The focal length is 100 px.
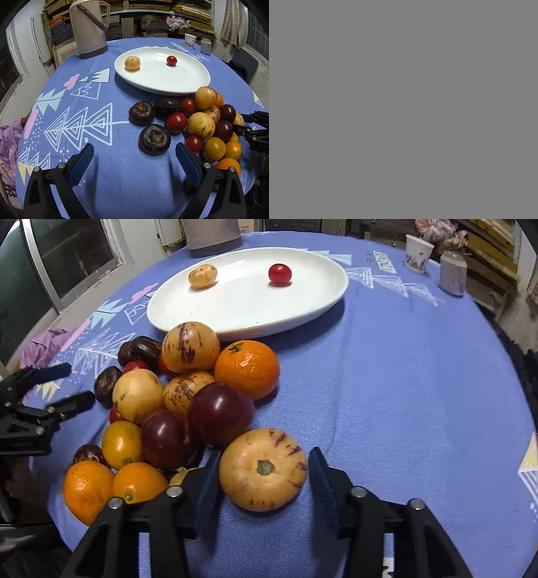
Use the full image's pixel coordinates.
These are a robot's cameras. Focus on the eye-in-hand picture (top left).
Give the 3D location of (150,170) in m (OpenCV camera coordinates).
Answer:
(0.021, 0.074, 0.122)

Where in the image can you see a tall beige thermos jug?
[89,28]

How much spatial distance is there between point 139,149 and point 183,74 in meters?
0.226

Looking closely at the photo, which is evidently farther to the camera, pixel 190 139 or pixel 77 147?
pixel 77 147

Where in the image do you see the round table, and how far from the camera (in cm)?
(83,104), 20.6 cm

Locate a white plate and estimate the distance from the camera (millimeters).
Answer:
(168,84), 220 millimeters

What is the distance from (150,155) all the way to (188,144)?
2.19 inches

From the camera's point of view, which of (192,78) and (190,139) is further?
(192,78)

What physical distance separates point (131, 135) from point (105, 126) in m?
0.047

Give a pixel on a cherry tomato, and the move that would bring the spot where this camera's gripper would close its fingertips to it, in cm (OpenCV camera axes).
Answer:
(171, 60), offset (10.8, -19.2, 12.7)

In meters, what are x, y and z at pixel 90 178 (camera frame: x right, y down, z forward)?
(-0.063, 0.090, 0.116)

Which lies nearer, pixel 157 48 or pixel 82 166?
pixel 82 166

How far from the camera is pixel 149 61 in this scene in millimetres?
295

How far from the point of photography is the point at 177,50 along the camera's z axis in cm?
40.6

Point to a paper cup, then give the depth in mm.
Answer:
(190, 40), 410 mm

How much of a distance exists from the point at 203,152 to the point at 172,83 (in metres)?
0.164

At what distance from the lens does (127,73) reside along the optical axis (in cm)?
24.9

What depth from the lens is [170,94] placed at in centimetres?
17.3

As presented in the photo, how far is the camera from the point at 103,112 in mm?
189

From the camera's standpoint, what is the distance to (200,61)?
330 millimetres

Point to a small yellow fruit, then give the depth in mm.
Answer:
[132,62], 241 mm

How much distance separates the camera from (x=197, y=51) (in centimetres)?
42.2

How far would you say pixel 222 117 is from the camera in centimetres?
13.4
